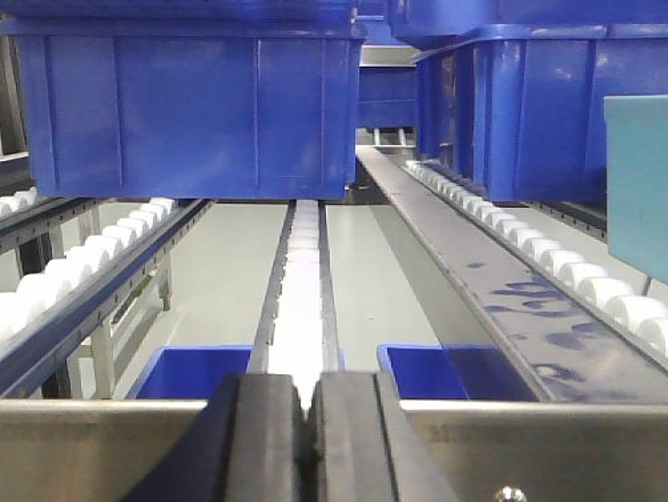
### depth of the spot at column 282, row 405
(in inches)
That's 3.9 in.

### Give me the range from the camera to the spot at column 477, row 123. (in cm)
I'd estimate 68.7 cm.

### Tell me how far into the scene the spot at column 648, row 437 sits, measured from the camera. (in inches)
Estimated at 6.8 in.

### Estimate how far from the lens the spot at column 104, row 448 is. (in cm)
I'd estimate 16.5 cm.

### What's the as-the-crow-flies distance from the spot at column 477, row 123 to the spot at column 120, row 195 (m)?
They're about 0.378 m apart.

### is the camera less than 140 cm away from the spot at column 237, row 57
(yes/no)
Yes.

